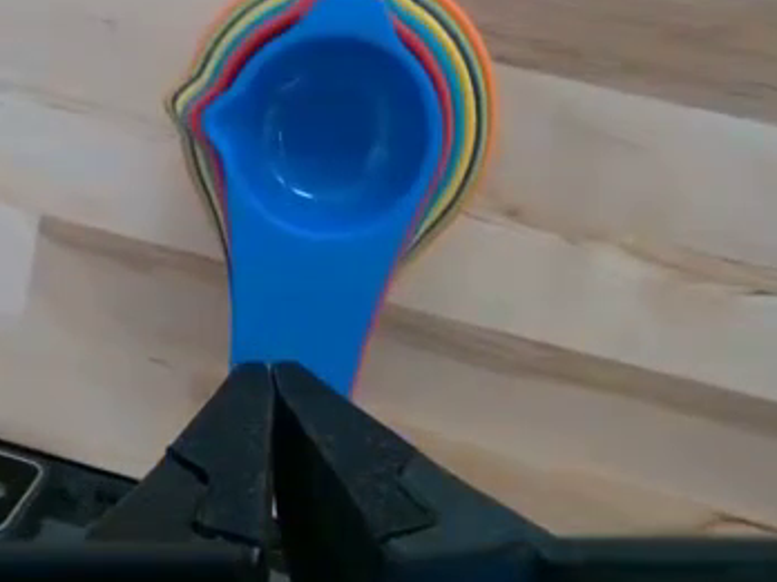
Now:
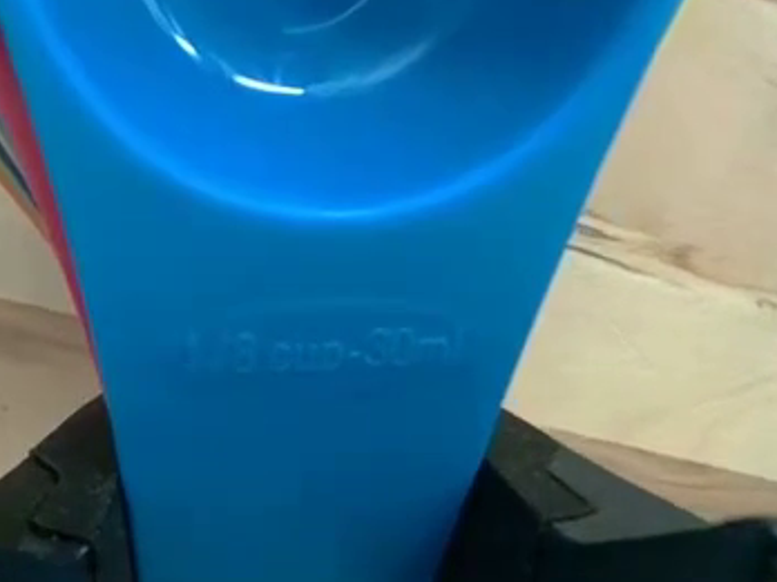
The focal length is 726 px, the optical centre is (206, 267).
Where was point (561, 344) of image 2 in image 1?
[449, 265]
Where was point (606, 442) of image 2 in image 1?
[493, 330]
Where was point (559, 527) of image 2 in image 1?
on the gripper
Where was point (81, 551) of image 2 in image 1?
on the gripper
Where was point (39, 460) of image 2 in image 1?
on the gripper
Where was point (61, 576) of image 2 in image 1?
on the gripper
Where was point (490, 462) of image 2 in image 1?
on the gripper
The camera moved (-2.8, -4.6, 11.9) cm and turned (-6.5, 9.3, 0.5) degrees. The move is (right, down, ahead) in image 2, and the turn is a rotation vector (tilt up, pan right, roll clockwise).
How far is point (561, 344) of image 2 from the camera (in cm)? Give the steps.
Same point in image 1: (449, 265)
Lens distortion: small
With the camera's turn undone = (449, 265) rotated by (6.5, -9.3, -0.5) degrees = (324, 182)
Disparity in x = 324 - 561 = -237 px
Pixels from centre = 324 - 206 = 118 px
Depth = (focal length × move right - pixels from centre × move ahead) / disparity = (726 × (-2.8) - 118 × 11.9) / (-237) = (-2032.8 - 1404.2) / (-237) = -3437 / (-237) = 14.5 cm
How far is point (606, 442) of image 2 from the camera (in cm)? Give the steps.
Same point in image 1: (493, 330)
Lens distortion: small
With the camera's turn undone = (493, 330) rotated by (6.5, -9.3, -0.5) degrees = (363, 244)
Disparity in x = 363 - 606 = -243 px
Pixels from centre = 363 - 206 = 157 px
Depth = (focal length × move right - pixels from centre × move ahead) / disparity = (726 × (-2.8) - 157 × 11.9) / (-243) = (-2032.8 - 1868.3) / (-243) = -3901.1 / (-243) = 16.1 cm
